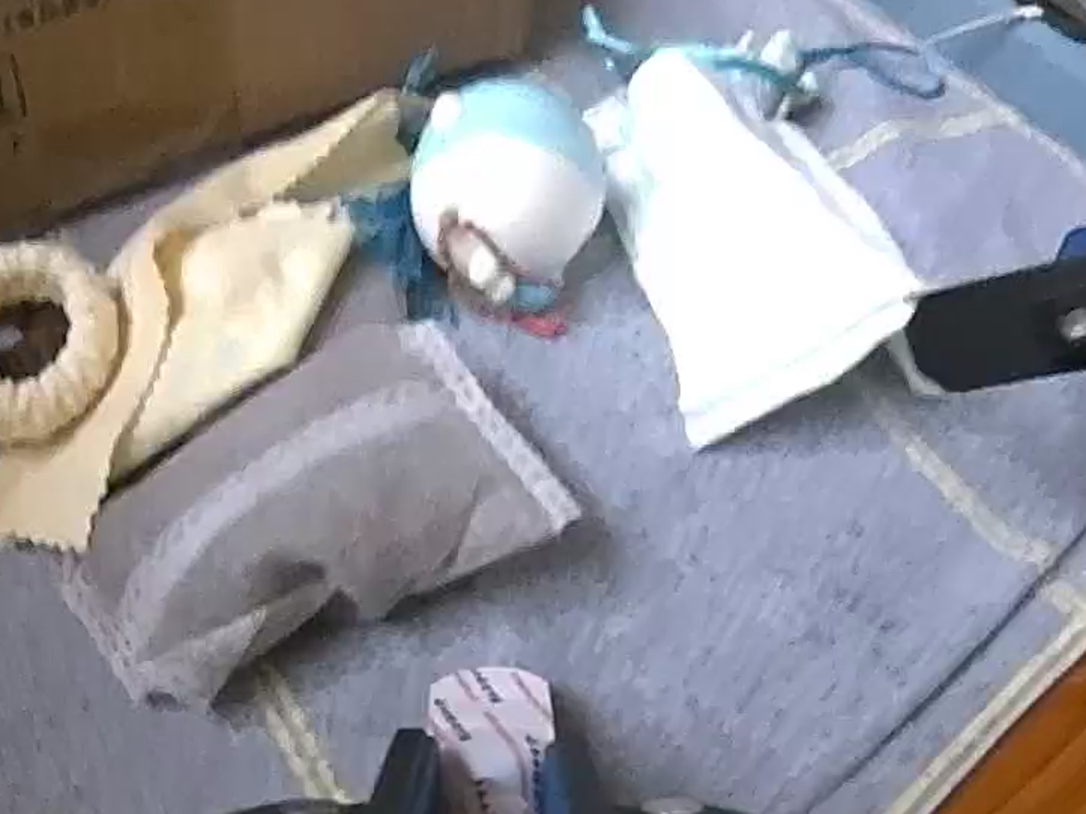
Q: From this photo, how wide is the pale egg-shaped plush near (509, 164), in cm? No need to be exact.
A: 4 centimeters
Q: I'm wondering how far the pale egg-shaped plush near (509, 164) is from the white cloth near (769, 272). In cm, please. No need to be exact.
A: 6 centimeters
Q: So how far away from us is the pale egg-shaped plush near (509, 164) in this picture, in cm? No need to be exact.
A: 24 centimeters
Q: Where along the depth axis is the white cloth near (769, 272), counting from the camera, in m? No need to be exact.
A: 0.24 meters
